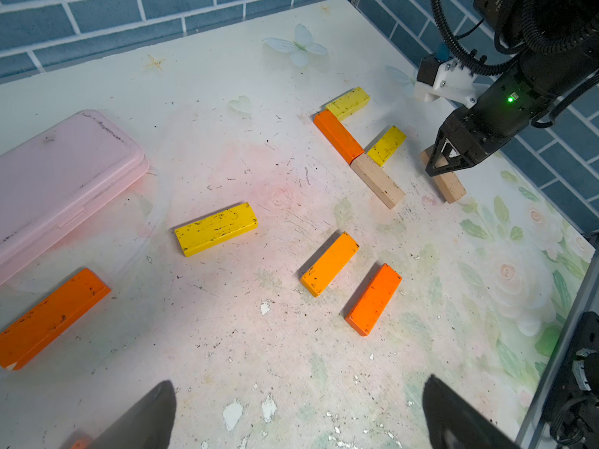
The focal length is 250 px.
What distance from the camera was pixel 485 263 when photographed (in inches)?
15.08

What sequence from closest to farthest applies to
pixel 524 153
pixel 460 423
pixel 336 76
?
pixel 460 423 < pixel 336 76 < pixel 524 153

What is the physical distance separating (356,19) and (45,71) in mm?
548

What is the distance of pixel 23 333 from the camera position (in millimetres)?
212

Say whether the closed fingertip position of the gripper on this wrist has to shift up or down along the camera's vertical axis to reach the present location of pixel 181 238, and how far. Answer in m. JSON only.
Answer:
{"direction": "up", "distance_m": 0.040}

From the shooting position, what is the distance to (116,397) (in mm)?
219

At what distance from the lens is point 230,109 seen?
0.38 metres

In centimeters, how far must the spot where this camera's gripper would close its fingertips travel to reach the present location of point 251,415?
19.3

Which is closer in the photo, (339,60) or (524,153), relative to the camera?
(339,60)

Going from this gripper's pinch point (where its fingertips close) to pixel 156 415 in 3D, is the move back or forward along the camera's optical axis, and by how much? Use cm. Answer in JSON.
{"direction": "back", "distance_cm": 1.7}

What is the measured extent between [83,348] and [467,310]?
1.466ft

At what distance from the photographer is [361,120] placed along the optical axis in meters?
0.44

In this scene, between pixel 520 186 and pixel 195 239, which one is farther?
pixel 520 186

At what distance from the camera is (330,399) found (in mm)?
258

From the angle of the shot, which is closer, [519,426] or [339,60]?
[519,426]

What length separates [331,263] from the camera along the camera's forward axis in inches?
11.98

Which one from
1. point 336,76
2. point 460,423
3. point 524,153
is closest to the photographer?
point 460,423

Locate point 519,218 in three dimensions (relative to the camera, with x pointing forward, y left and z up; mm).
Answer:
(444, -386, 9)

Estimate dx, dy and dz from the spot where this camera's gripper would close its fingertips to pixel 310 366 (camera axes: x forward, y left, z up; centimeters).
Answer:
(17.4, -1.2, -8.9)

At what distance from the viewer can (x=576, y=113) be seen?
440mm

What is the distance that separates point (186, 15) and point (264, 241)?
382mm

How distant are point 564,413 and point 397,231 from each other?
292 mm

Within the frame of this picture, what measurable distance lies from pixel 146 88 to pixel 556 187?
0.74 metres

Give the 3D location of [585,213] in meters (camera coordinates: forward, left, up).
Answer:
(0.492, -0.556, 0.021)

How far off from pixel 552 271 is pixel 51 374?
0.67m

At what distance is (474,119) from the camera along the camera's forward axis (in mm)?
313

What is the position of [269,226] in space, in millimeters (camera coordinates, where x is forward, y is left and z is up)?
(318, 38, -4)
